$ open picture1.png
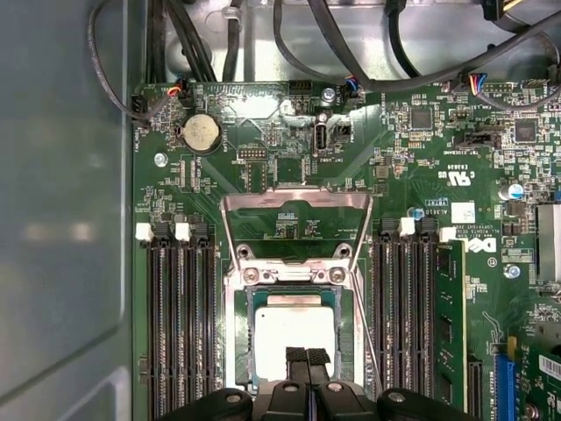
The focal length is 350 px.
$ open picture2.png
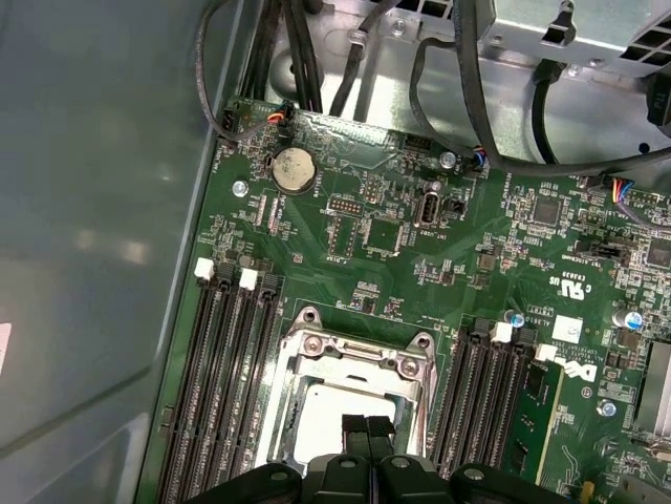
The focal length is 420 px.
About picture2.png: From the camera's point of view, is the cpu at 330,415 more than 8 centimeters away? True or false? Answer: True
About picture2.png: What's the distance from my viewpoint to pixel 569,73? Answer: 21.2 centimeters
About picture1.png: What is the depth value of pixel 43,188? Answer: 12.7 centimeters
